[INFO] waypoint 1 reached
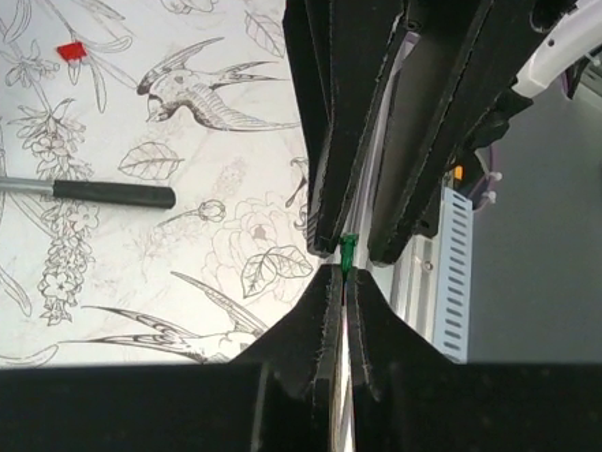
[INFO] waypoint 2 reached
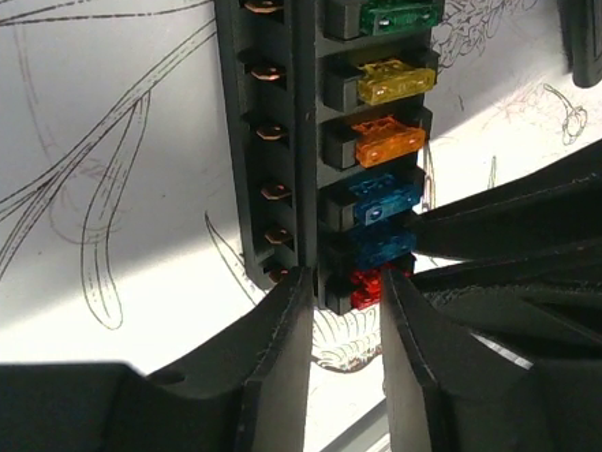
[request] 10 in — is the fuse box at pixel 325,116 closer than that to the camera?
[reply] Yep
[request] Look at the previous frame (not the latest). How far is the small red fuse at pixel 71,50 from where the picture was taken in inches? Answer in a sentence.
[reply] The camera is 17 in from the small red fuse at pixel 71,50.
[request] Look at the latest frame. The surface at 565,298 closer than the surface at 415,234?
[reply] Yep
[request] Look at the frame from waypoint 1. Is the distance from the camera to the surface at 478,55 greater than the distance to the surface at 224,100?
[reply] Nope
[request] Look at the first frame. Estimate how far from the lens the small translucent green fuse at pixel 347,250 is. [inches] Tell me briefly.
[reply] Close to 6 in.
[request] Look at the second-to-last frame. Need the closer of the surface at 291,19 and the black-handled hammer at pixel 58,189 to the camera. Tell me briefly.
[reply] Should be the surface at 291,19.
